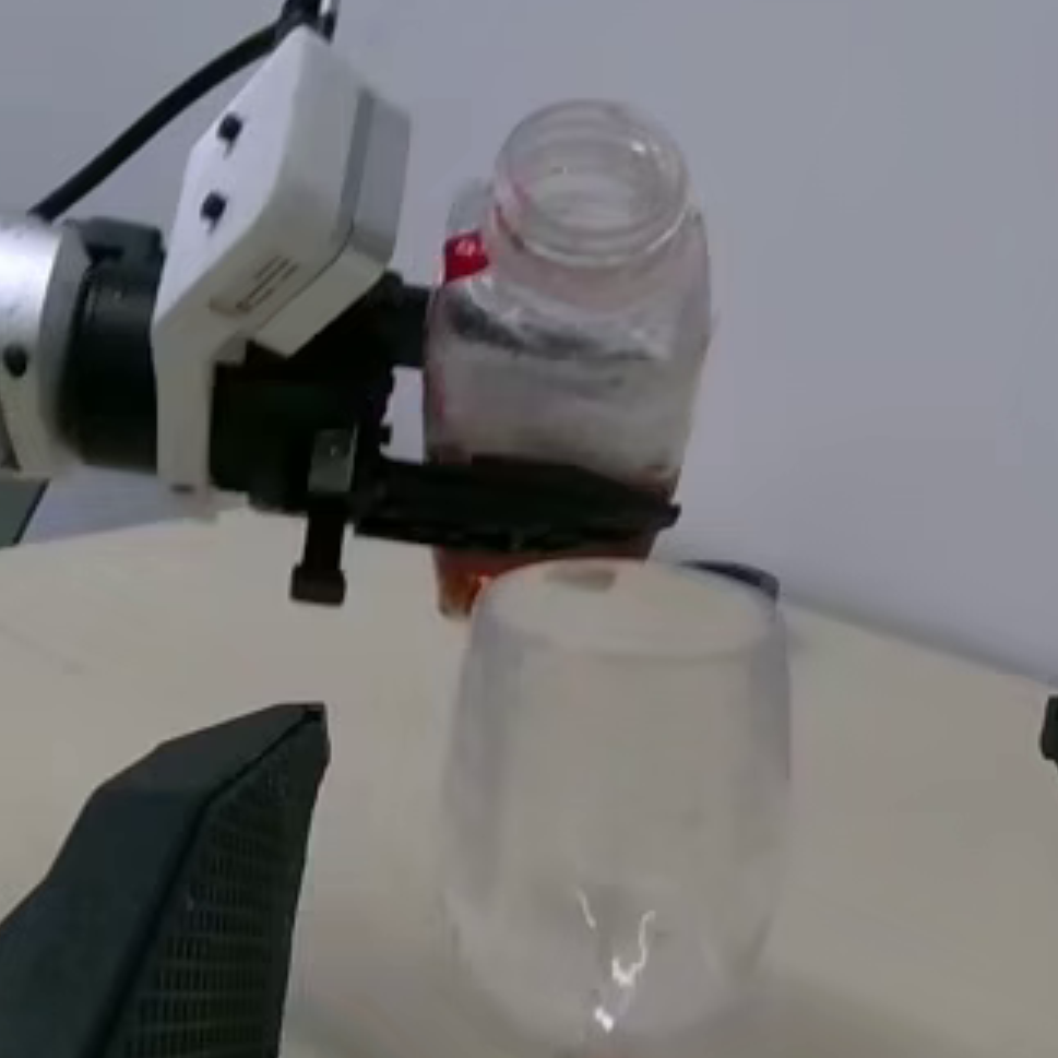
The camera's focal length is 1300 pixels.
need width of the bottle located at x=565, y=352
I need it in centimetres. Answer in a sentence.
That'd be about 5.1 centimeters.

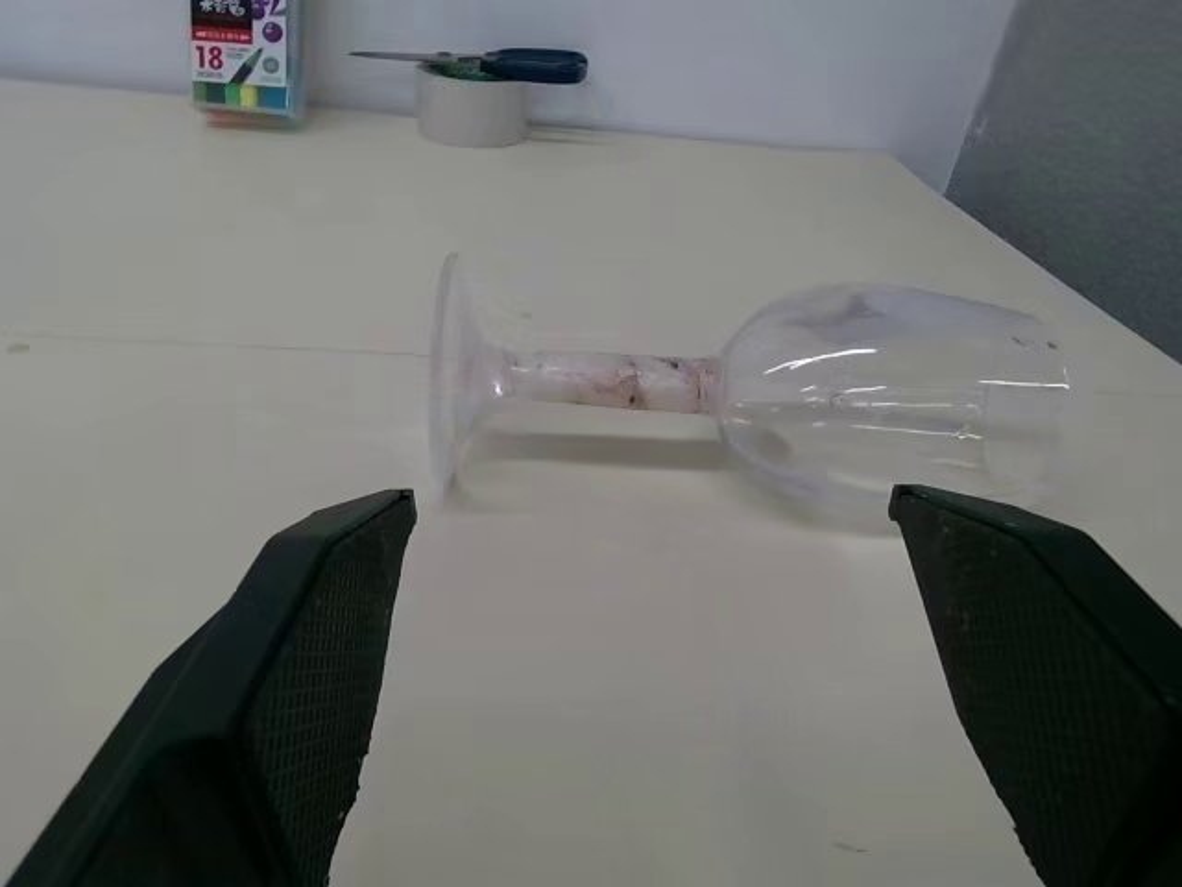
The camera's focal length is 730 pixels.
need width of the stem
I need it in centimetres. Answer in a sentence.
That'd be about 1.5 centimeters.

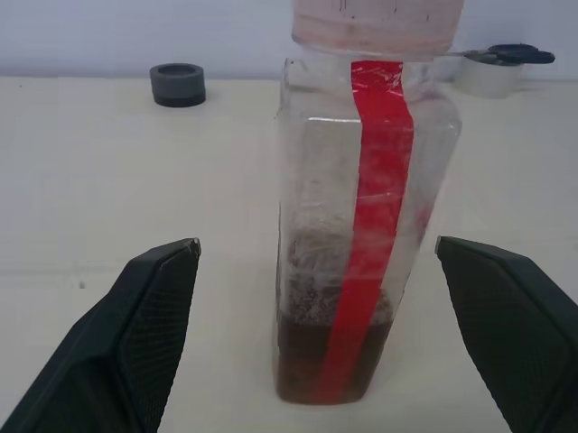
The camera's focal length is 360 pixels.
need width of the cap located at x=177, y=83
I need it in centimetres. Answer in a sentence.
That'd be about 6.1 centimeters.

